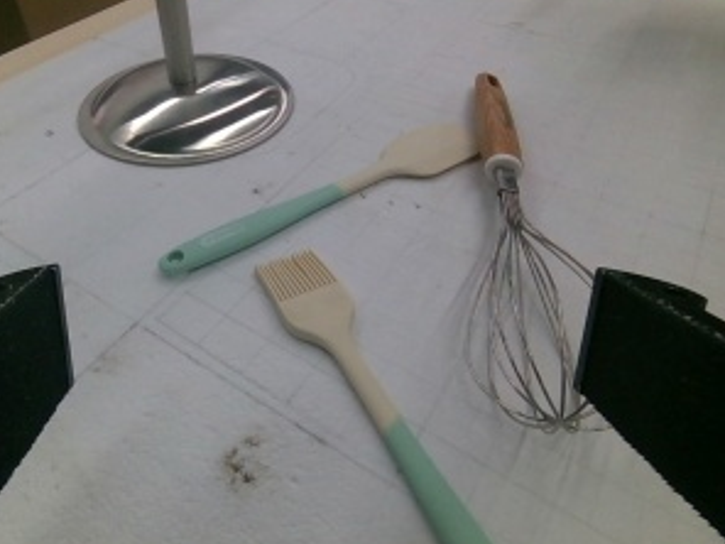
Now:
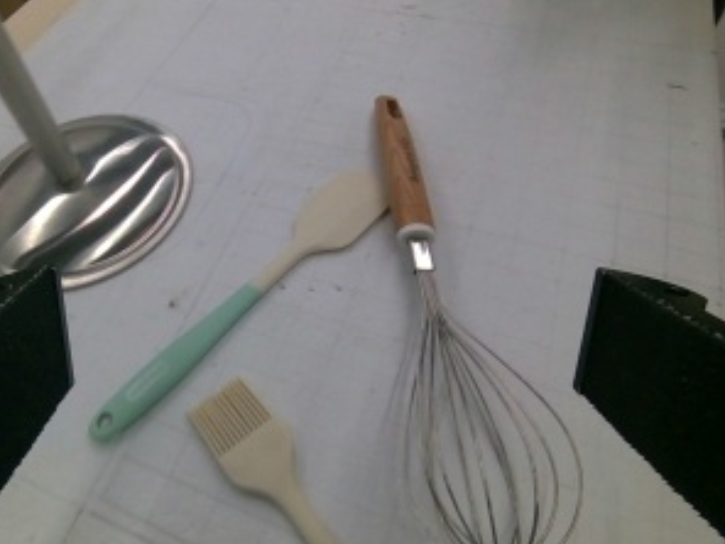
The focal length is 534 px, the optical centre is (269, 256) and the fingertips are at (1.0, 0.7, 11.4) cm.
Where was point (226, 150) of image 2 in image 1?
[327, 94]
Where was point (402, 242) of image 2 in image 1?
[489, 171]
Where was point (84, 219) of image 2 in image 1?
[189, 121]
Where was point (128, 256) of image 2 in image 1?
[222, 151]
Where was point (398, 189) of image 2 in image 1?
[490, 131]
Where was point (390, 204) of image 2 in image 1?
[480, 149]
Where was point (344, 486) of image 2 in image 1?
[398, 352]
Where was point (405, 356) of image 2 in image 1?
[476, 265]
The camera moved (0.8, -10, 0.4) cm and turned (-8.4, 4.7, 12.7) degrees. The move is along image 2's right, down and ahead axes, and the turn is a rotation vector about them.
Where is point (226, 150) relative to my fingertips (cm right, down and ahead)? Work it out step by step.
Same point in image 1: (327, 94)
Lens distortion: small
Corrected for the turn = (327, 94) rotated by (8.4, -4.7, -12.7) degrees = (237, 0)
Disparity in y = 0 - 150 = -150 px
Pixels from centre = 0 - 256 = -256 px
Depth = (focal length * move down - pixels from centre * move ahead) / disparity = (534 * (-10) - (-256) * 0.4) / (-150) = (-5340 - (-102.4)) / (-150) = -5237.6 / (-150) = 34.9 cm
Right of the camera = (x - centre x) * depth / focal length = (226 - 269) * 34.9 / 534 = -2.8 cm
Down from the camera = (y - centre y) * depth / focal length = (150 - 256) * 34.9 / 534 = -6.9 cm
Offset = (right, down, depth) - fingertips = (-2.8, -6.9, 34.9) - (1.0, 0.7, 11.4) = (-3.8, -7.6, 23.5) cm
Between the fingers? no
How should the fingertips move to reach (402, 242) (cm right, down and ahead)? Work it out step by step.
Same point in image 1: (489, 171)
Lens distortion: small
Corrected for the turn = (489, 171) rotated by (8.4, -4.7, -12.7) degrees = (415, 50)
Disparity in y = 50 - 242 = -192 px
Pixels from centre = 50 - 256 = -206 px
Depth = (focal length * move down - pixels from centre * move ahead) / disparity = (534 * (-10) - (-206) * 0.4) / (-192) = (-5340 - (-82.4)) / (-192) = -5257.6 / (-192) = 27.4 cm
Right of the camera = (x - centre x) * depth / focal length = (402 - 269) * 27.4 / 534 = 6.8 cm
Down from the camera = (y - centre y) * depth / focal length = (242 - 256) * 27.4 / 534 = -0.7 cm
Offset = (right, down, depth) - fingertips = (6.8, -0.7, 27.4) - (1.0, 0.7, 11.4) = (5.8, -1.4, 16.0) cm
Between the fingers? no
